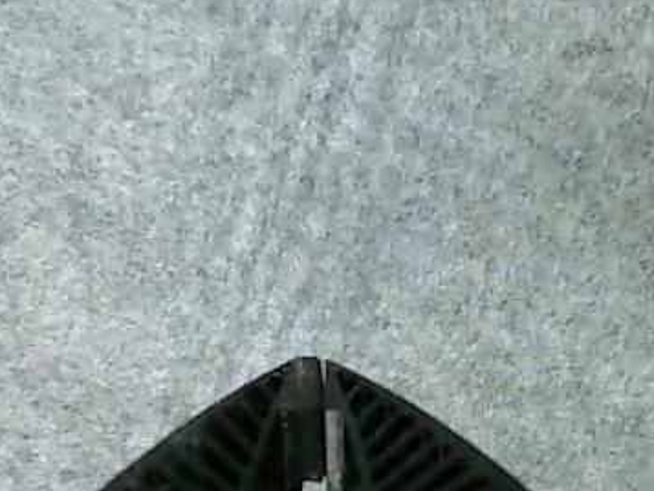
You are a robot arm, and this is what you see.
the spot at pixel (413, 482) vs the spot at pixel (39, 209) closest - the spot at pixel (413, 482)
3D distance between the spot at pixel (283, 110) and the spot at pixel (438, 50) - 3.9 cm
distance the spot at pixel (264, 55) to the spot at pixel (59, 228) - 6.5 cm
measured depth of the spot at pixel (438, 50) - 19.2 cm
